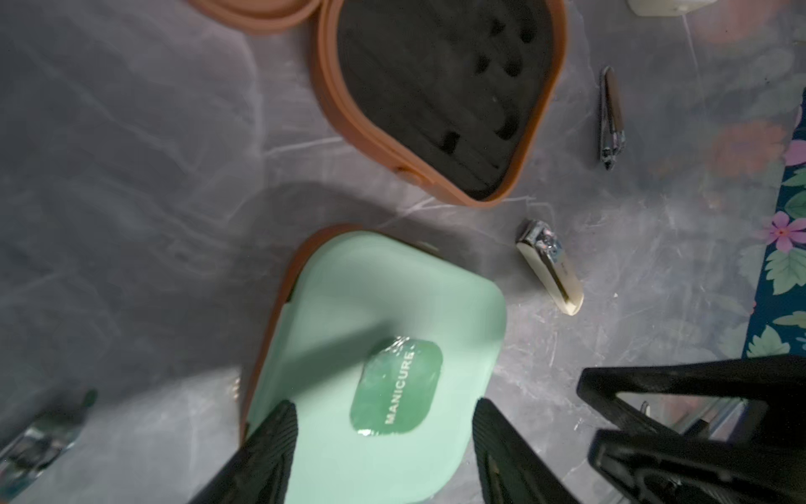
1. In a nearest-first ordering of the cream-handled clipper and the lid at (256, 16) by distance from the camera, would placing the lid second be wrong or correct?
wrong
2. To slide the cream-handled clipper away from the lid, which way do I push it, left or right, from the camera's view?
right
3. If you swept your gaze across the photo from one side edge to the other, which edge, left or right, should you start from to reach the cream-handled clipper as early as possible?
right
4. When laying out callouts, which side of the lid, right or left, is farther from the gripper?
left
